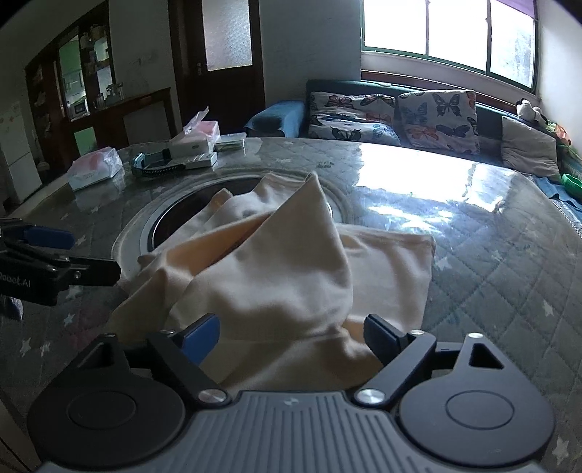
1. Is the spot at (268, 106) more in the foreground than the spot at (338, 49)?
nope
2. How far does the spot at (301, 298) lie from the point of view of this shot? A rough figure will do.
approx. 0.2 m
3. Quick check: how far is the spot at (397, 343) from the spot at (330, 243)? A rough figure will do.
approx. 0.1 m
4. distance camera the spot at (397, 343)
A rough figure will do.
approx. 0.1 m
5. What's the straight distance from the spot at (211, 82) over to the spot at (301, 298)? A rough figure will do.
approx. 2.7 m
